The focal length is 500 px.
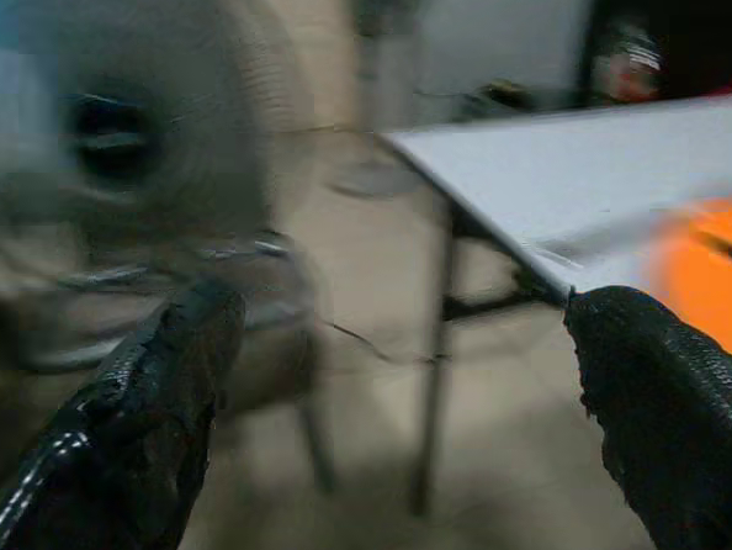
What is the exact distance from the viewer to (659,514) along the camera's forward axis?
7.3 centimetres

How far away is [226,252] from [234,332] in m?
0.74

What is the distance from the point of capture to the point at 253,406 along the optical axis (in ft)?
2.51

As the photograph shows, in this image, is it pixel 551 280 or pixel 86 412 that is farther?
pixel 551 280

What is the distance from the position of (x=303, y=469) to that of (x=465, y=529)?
30.4cm

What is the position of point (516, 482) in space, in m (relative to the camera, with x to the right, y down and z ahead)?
(0.265, 0.364, 0.876)

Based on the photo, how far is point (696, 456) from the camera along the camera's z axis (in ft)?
0.21

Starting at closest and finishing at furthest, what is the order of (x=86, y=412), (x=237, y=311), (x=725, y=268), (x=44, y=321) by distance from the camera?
1. (x=86, y=412)
2. (x=237, y=311)
3. (x=725, y=268)
4. (x=44, y=321)

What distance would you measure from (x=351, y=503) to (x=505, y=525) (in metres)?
0.26

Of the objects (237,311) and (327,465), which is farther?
(327,465)

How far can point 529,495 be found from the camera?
2.814ft

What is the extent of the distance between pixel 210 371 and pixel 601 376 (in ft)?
0.21

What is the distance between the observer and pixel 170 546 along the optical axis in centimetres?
7.4

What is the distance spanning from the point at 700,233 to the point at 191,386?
37.3cm

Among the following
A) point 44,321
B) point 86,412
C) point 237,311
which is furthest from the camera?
point 44,321

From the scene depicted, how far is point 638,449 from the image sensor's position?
77 millimetres

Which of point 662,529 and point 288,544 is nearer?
point 662,529

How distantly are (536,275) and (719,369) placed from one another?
10.74 inches

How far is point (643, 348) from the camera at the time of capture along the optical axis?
73mm

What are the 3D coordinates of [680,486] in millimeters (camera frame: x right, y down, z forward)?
(43, 29, 68)

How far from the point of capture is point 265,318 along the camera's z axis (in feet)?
2.52

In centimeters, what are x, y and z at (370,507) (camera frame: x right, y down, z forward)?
(0.8, 39.7, 85.8)

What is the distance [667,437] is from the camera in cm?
7.0
